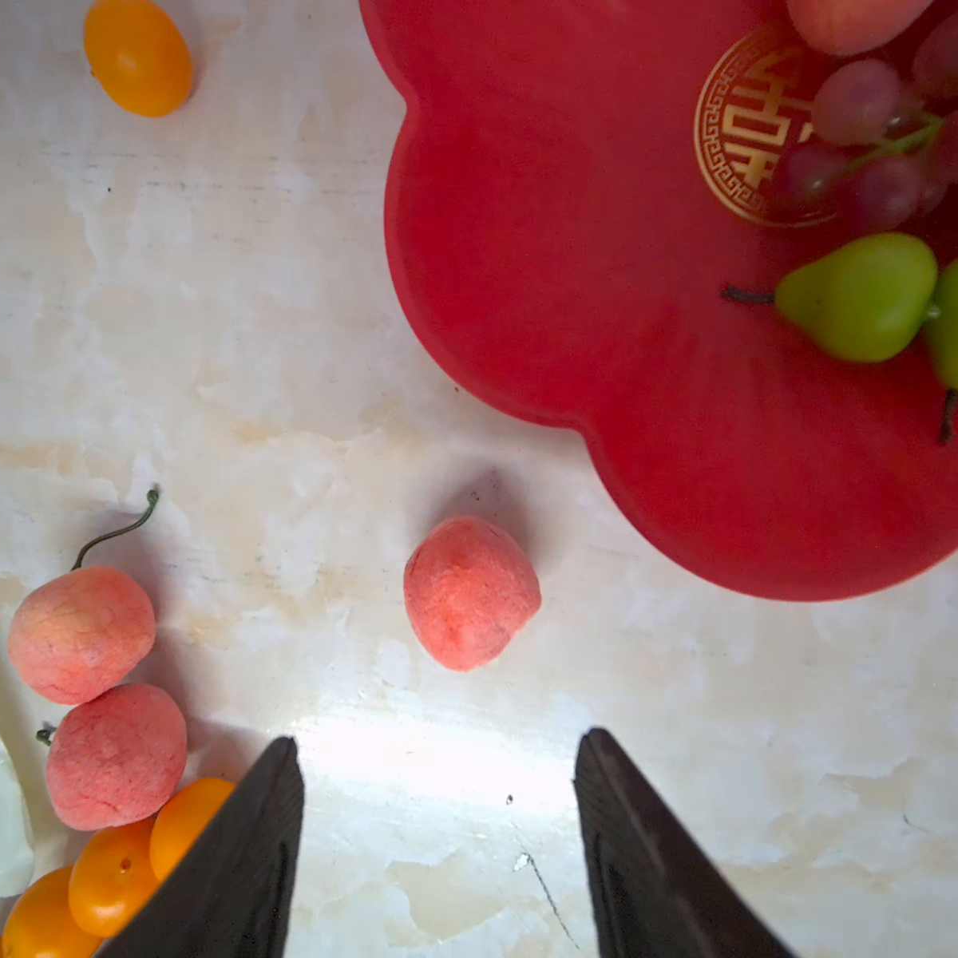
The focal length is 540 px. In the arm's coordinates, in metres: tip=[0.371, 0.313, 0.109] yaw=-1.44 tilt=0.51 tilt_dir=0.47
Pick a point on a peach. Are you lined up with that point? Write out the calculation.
Peach: at (473, 583)
Where the gripper would land: (471, 651)
Error right in the image ≈ 0.000 m
Error up in the image ≈ 0.017 m
Image right, in the arm's axes = (cos(yaw), sin(yaw)) = (cos(-1.44), sin(-1.44)) = (0.130, -0.991)
Image up, in the arm's axes = (-sin(yaw), cos(yaw)) = (0.991, 0.130)
Move = error right · image right + error up · image up = 0.000 · (0.130, -0.991) + 0.017 · (0.991, 0.130) = (0.017, 0.002) m
Target = tip + move = (0.371, 0.313) + (0.017, 0.002) = (0.388, 0.315) m
Distance to move = √(0.017² + 0.002²) = 0.017 m
Lined up (within 0.02 m)? 0.017 < 0.02, so yes
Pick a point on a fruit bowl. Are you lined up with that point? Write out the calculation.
Fruit bowl: at (600, 128)
Where the gripper would land: (471, 651)
Error right in the image ≈ 0.040 m
Error up in the image ≈ 0.150 m
Image right, in the arm's axes = (cos(yaw), sin(yaw)) = (cos(-1.44), sin(-1.44)) = (0.130, -0.991)
Image up, in the arm's axes = (-sin(yaw), cos(yaw)) = (0.991, 0.130)
Move = error right · image right + error up · image up = 0.040 · (0.130, -0.991) + 0.150 · (0.991, 0.130) = (0.154, -0.020) m
Target = tip + move = (0.371, 0.313) + (0.154, -0.020) = (0.525, 0.293) m
Distance to move = √(0.154² + (-0.020)²) = 0.155 m
Lined up (within 0.02 m)? 0.155 ≥ 0.02, so no
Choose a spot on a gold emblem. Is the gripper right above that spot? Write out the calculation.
Gold emblem: at (766, 77)
Where the gripper would land: (471, 651)
Error right in the image ≈ 0.090 m
Error up in the image ≈ 0.160 m
Image right, in the arm's axes = (cos(yaw), sin(yaw)) = (cos(-1.44), sin(-1.44)) = (0.130, -0.991)
Image up, in the arm's axes = (-sin(yaw), cos(yaw)) = (0.991, 0.130)
Move = error right · image right + error up · image up = 0.090 · (0.130, -0.991) + 0.160 · (0.991, 0.130) = (0.170, -0.068) m
Target = tip + move = (0.371, 0.313) + (0.170, -0.068) = (0.541, 0.245) m
Distance to move = √(0.170² + (-0.068)²) = 0.183 m
Lined up (within 0.02 m)? 0.183 ≥ 0.02, so no
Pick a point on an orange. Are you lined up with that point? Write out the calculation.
Orange: at (132, 41)
Where the gripper would land: (471, 651)
Error right in the image ≈ -0.107 m
Error up in the image ≈ 0.174 m
Image right, in the arm's axes = (cos(yaw), sin(yaw)) = (cos(-1.44), sin(-1.44)) = (0.130, -0.991)
Image up, in the arm's axes = (-sin(yaw), cos(yaw)) = (0.991, 0.130)
Move = error right · image right + error up · image up = -0.107 · (0.130, -0.991) + 0.174 · (0.991, 0.130) = (0.159, 0.129) m
Target = tip + move = (0.371, 0.313) + (0.159, 0.129) = (0.530, 0.442) m
Distance to move = √(0.159² + 0.129²) = 0.205 m
Lined up (within 0.02 m)? 0.205 ≥ 0.02, so no
